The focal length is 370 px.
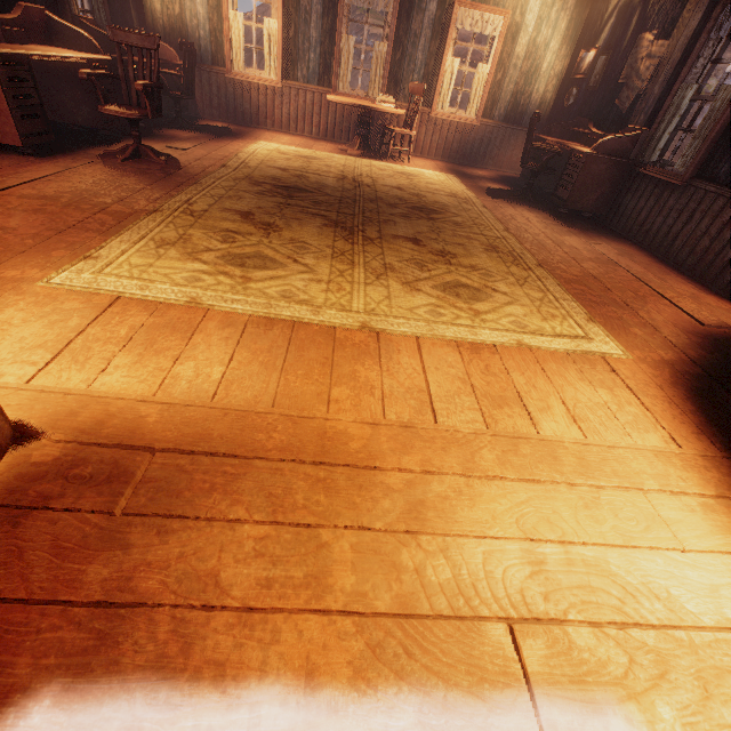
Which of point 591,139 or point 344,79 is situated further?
point 344,79

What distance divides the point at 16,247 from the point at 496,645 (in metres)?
3.22

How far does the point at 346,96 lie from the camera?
721 centimetres

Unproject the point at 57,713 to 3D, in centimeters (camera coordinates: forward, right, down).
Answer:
(79, -66, 75)

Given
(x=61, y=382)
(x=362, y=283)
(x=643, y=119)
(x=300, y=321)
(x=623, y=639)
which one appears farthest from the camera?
(x=643, y=119)

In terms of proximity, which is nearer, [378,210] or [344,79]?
[378,210]

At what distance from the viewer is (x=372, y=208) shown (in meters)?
4.02

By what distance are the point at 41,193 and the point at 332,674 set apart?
157 inches

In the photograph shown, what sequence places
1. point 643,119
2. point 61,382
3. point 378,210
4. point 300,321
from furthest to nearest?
point 643,119 > point 378,210 > point 300,321 > point 61,382

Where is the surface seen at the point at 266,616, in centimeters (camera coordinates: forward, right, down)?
(98, -27, 67)

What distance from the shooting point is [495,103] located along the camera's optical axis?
7383 millimetres

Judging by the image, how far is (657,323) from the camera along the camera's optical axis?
2.91 m

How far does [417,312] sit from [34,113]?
4437mm

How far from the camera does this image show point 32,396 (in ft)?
4.65

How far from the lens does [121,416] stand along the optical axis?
1412 millimetres

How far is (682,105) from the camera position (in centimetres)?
440

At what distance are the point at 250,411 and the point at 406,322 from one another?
1.12m

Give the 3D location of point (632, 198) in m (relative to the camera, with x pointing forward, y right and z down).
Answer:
(5.03, 3.67, -2.30)

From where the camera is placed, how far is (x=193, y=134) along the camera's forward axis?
597cm

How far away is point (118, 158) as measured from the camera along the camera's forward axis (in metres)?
4.19

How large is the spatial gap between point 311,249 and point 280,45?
6.39 meters

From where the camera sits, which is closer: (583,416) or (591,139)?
(583,416)

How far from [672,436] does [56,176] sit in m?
5.13
